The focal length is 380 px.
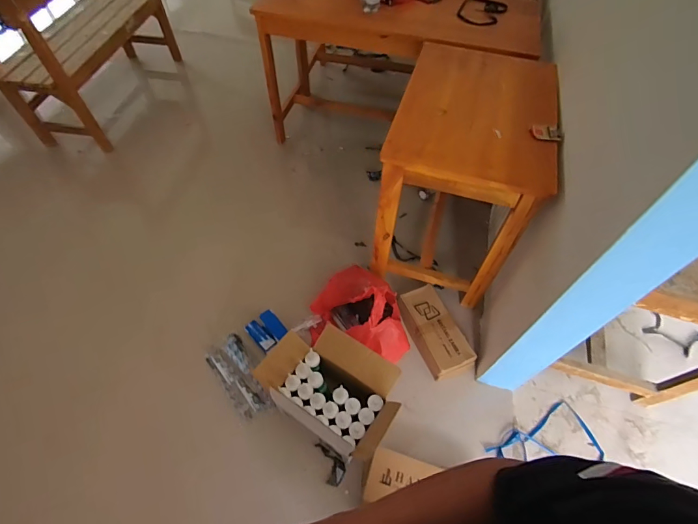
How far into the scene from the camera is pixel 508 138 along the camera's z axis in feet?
3.819

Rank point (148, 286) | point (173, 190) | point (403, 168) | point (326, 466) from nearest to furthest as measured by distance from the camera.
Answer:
1. point (403, 168)
2. point (326, 466)
3. point (148, 286)
4. point (173, 190)

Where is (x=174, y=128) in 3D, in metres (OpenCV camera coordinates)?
(-1.129, -0.864, 2.447)

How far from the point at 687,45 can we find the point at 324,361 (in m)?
1.148

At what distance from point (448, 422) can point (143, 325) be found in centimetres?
122.7

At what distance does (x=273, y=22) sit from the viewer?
1688mm

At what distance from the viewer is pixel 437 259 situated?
1.758 m

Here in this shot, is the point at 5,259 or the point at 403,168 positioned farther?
the point at 5,259

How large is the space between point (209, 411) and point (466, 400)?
3.232 ft

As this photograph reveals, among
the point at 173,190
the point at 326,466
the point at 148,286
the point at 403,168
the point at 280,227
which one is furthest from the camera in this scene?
the point at 173,190

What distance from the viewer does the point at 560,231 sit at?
103.6cm

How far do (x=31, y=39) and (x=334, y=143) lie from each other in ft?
4.792

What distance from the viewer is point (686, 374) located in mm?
1327

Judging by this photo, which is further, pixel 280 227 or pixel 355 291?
pixel 280 227

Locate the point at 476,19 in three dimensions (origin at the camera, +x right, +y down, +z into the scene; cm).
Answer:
(53.9, -102.0, 159.7)

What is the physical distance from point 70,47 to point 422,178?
2.051 meters

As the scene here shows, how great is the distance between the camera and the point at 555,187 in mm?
1057

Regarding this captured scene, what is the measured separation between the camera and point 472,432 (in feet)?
4.694

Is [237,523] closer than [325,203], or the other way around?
[237,523]

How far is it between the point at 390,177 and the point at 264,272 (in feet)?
2.521

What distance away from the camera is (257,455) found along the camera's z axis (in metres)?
1.340

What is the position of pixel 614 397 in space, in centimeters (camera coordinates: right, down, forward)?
(104.4, 53.0, 148.7)

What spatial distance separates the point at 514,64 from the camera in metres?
1.380
